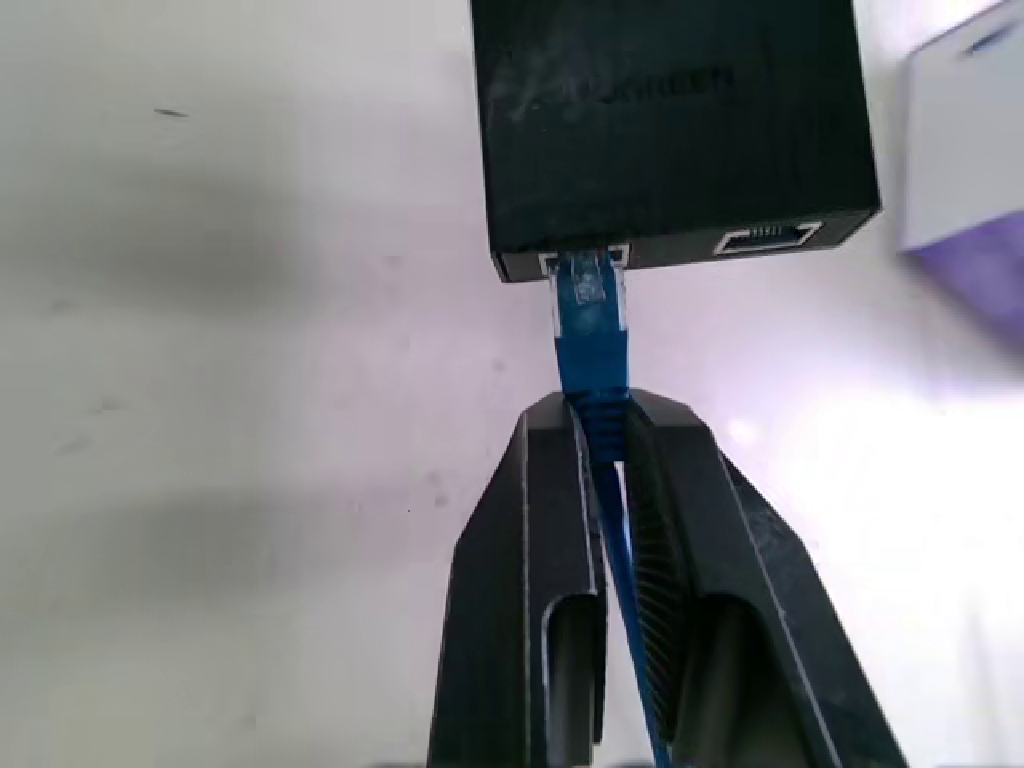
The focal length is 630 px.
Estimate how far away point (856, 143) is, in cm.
8.0
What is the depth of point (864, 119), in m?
0.080
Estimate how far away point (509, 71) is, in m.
0.085
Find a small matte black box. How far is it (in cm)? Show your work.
Location: (688, 132)
Opposite edges: (483, 141), (866, 112)
Span in the image = √((866 - 483)² + (141 - 112)²) = 384 px
Physical span ≈ 5.0 cm
Depth = focal length · physical span / span in the image = 630 · 5.0 / 384 = 8.2 cm
